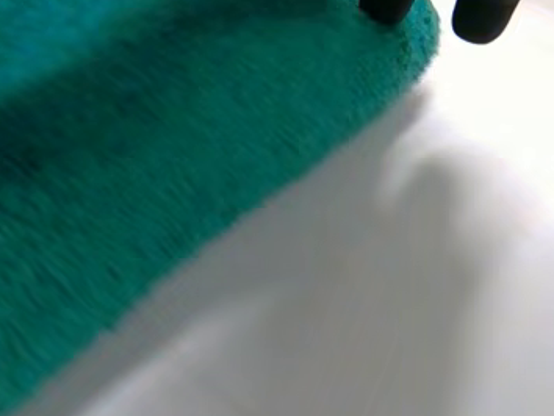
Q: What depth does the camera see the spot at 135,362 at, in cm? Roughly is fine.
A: 12 cm.
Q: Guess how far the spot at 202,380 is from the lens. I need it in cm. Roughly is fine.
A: 12 cm.
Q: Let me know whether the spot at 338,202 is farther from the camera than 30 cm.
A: No.
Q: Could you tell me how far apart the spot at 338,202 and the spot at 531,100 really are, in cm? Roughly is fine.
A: 14 cm.
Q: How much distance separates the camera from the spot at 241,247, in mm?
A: 151 mm.
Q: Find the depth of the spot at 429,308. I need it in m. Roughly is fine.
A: 0.15 m.
